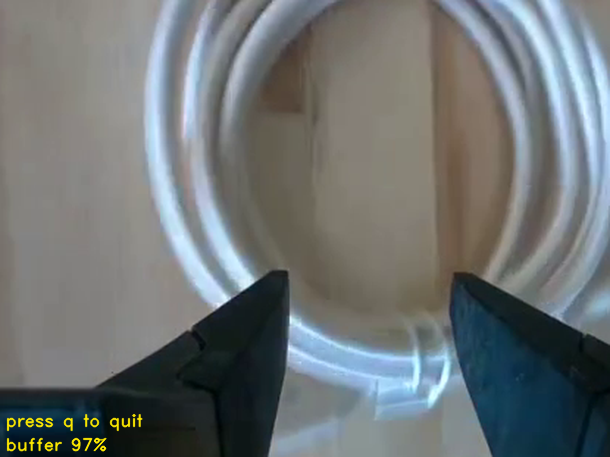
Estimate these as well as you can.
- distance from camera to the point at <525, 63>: 159 mm.
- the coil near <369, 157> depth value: 153 mm.
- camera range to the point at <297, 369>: 144 mm.
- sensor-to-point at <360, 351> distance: 128 mm.
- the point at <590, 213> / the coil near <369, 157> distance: 75 mm.
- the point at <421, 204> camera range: 159 mm.
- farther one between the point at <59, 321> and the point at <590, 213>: The point at <590, 213>.
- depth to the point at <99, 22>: 131 mm.
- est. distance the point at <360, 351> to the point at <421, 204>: 57 mm.
